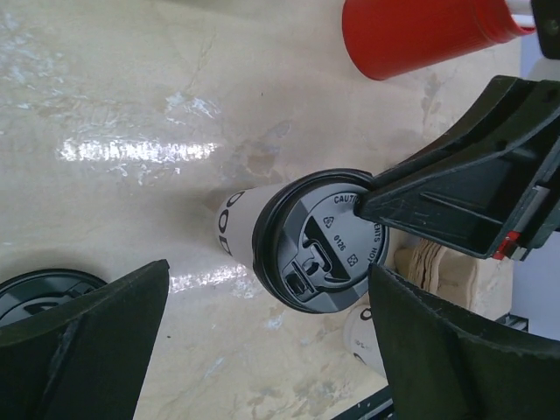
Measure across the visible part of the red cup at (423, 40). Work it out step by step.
Physical size ≈ 15.3 cm
Edge pixels: (345, 40), (509, 40)
Size in the image = 509 - 345 = 164 px
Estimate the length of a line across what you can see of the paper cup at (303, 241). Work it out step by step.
Physical size ≈ 7.9 cm
Edge pixels: (290, 184), (321, 312)
Size in the image = √((321 - 290)² + (312 - 184)²) = 132 px
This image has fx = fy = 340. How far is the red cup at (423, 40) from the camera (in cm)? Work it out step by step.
Depth = focal length · physical size / size in the image = 340 · 15.3 / 164 = 31.7 cm
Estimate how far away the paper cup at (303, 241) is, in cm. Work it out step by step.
Depth = focal length · physical size / size in the image = 340 · 7.9 / 132 = 20.3 cm
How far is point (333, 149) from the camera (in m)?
0.37
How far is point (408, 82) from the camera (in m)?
0.43
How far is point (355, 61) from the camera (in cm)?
37.3
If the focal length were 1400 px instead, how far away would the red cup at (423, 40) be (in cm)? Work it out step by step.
Depth = focal length · physical size / size in the image = 1400 · 15.3 / 164 = 130.6 cm
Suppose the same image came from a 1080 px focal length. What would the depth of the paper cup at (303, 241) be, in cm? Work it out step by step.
Depth = focal length · physical size / size in the image = 1080 · 7.9 / 132 = 64.6 cm
